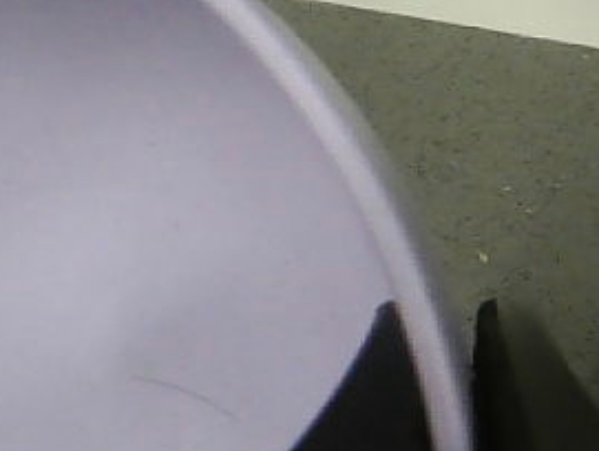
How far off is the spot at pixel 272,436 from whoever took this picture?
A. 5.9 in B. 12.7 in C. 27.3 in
A.
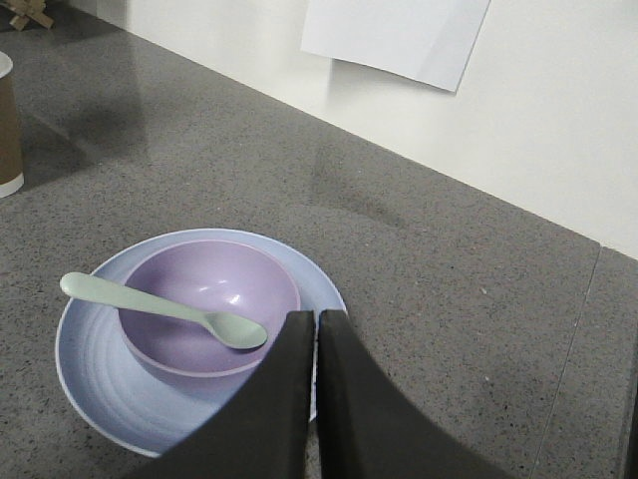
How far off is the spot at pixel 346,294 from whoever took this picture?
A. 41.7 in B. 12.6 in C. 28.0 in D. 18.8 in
D.
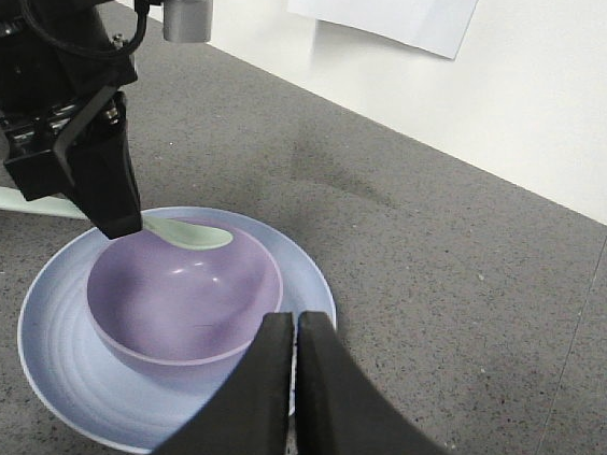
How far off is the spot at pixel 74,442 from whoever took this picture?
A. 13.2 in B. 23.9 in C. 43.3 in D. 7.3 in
A.
